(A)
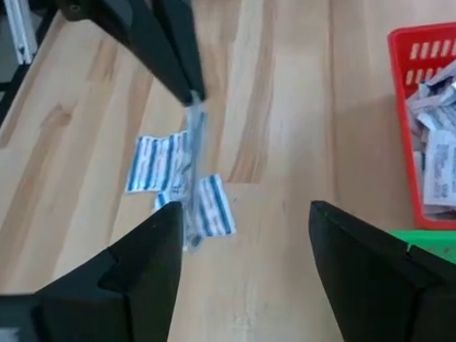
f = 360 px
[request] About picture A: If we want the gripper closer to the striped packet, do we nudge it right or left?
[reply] left
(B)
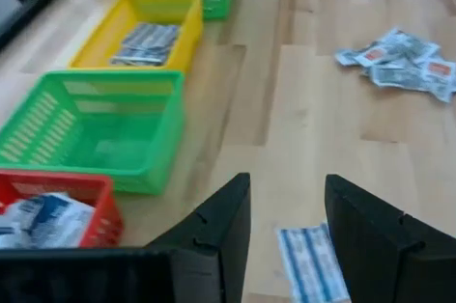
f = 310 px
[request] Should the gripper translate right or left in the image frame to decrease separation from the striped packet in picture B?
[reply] right
